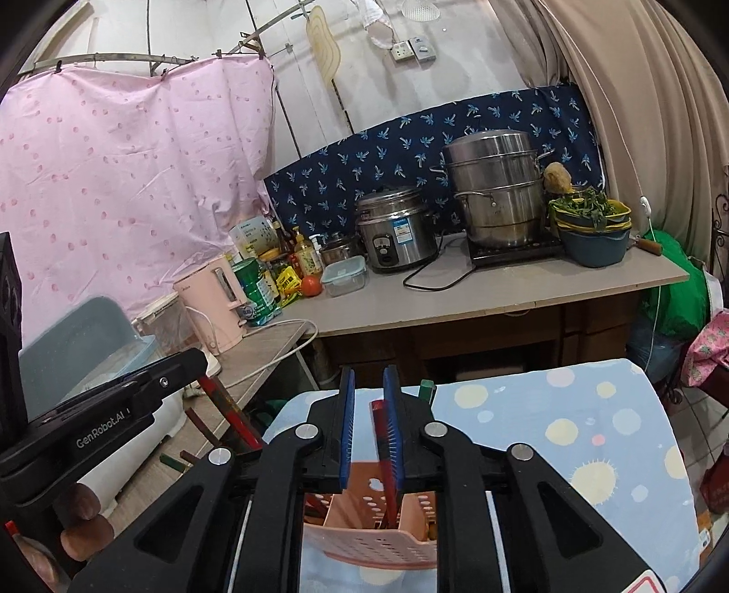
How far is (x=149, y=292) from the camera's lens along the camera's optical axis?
656 millimetres

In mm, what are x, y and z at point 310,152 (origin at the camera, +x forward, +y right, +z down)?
(1172, -265, -724)

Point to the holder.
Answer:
[374, 529]

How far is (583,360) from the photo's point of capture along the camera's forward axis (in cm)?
67.0

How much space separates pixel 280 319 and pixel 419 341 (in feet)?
1.440

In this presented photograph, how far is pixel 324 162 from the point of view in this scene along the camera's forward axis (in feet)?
3.540

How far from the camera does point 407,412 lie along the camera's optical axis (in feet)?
0.289

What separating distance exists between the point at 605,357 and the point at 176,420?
115.8cm

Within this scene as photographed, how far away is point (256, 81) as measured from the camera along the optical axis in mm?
925

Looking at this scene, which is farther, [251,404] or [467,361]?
[467,361]

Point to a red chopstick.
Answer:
(384,438)

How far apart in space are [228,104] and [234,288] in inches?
33.50

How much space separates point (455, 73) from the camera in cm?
83.4

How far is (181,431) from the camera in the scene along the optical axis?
43.7 cm

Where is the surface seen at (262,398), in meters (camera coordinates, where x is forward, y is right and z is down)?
(0.712, -0.285, 0.253)

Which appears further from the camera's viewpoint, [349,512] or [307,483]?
[349,512]

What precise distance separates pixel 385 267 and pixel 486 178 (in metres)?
0.432

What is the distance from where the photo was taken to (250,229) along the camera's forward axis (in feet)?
3.711

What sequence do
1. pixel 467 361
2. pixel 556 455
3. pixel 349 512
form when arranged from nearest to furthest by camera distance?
pixel 349 512
pixel 556 455
pixel 467 361
